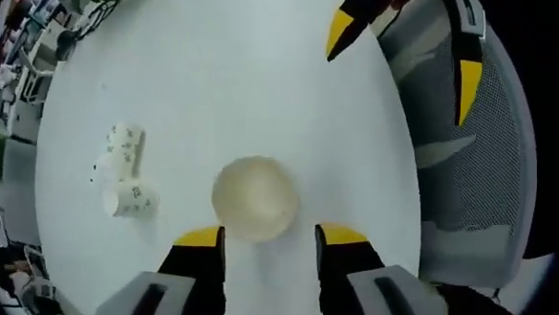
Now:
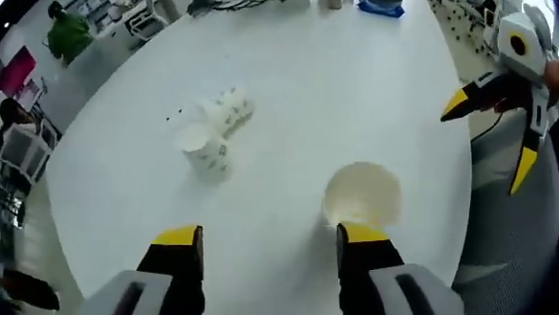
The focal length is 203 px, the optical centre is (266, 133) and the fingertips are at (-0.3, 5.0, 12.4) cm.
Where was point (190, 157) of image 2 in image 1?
[117, 216]
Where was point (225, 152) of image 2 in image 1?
[139, 192]
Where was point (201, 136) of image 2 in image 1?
[111, 195]
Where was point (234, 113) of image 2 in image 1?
[127, 149]
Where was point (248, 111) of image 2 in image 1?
[138, 136]
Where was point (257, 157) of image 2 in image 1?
[169, 175]
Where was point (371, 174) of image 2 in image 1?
[255, 166]
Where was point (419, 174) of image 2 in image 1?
[333, 110]
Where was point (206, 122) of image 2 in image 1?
[109, 177]
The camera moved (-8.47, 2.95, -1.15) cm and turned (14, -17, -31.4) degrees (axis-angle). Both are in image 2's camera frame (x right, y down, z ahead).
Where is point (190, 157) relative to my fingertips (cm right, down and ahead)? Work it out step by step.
Match in image 1: (117, 216)
Lens distortion: too large to triangulate
Depth by eye ≈ 25.7 cm
Right of the camera ≈ -10.2 cm
Down from the camera ≈ 3.3 cm
From the fingertips = (right, down, depth) - fingertips = (-10.2, 3.3, 25.7) - (-0.3, 5.0, 12.4) = (-9.9, -1.7, 13.3) cm
Between the fingers? no
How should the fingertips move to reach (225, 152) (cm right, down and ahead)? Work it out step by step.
Match in image 1: (139, 192)
Lens distortion: too large to triangulate
Depth by eye ≈ 28.8 cm
Right of the camera ≈ -6.0 cm
Down from the camera ≈ 2.8 cm
From the fingertips = (right, down, depth) - fingertips = (-6.0, 2.8, 28.8) - (-0.3, 5.0, 12.4) = (-5.7, -2.2, 16.4) cm
Between the fingers? no
